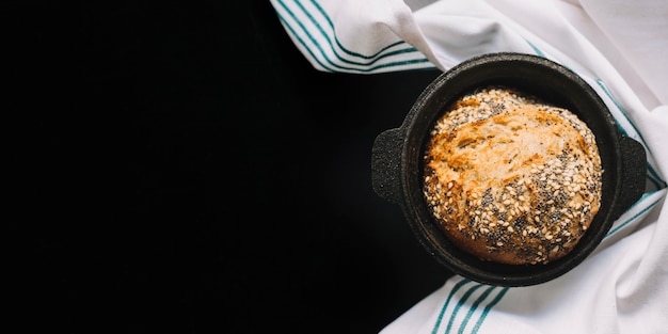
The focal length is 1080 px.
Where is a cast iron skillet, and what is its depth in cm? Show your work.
Position in the image: (540, 84)
Edges: (371, 165), (642, 153)
Size in the image = sqrt((642 - 371)^2 + (165 - 153)^2) = 271 px
Physical size ≈ 17.0 cm
Distance from the camera = focal length * physical size / size in the image = 1080 * 17.0 / 271 = 67.7 cm
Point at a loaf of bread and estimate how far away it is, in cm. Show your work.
Position in the image: (511, 176)
Edges: (439, 118), (584, 232)
Size in the image = sqrt((584 - 439)^2 + (232 - 118)^2) = 184 px
Physical size ≈ 11.4 cm
Distance from the camera = focal length * physical size / size in the image = 1080 * 11.4 / 184 = 66.9 cm
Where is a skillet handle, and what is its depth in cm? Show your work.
Position in the image: (631, 174)
Edges: (617, 218), (634, 140)
Size in the image = sqrt((634 - 617)^2 + (218 - 140)^2) = 80 px
Physical size ≈ 4.9 cm
Distance from the camera = focal length * physical size / size in the image = 1080 * 4.9 / 80 = 66.2 cm
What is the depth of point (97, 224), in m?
0.818
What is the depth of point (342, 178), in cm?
80.4
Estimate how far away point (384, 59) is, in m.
0.742
